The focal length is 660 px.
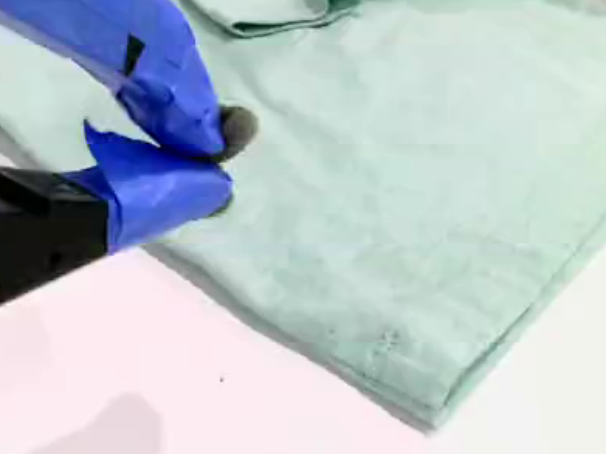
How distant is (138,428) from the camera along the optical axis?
14.8 centimetres

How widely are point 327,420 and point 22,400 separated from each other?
67 mm

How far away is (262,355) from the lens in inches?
6.42

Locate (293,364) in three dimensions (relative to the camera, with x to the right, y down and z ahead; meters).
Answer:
(-0.002, 0.036, 0.161)

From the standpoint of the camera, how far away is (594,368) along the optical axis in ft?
0.544

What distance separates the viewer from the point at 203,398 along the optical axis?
153 millimetres

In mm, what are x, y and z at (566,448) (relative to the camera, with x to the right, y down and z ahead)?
(56, 51, 150)

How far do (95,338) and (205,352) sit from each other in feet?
0.089

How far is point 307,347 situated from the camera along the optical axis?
6.44 inches

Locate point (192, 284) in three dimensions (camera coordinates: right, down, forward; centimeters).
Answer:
(-2.9, 1.7, 17.9)

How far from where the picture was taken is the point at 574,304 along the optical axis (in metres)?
0.181

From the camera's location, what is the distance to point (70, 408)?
0.494 ft

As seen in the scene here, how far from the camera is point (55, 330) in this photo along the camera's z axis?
0.166 meters

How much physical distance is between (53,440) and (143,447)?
0.061ft

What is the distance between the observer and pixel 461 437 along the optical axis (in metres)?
0.150
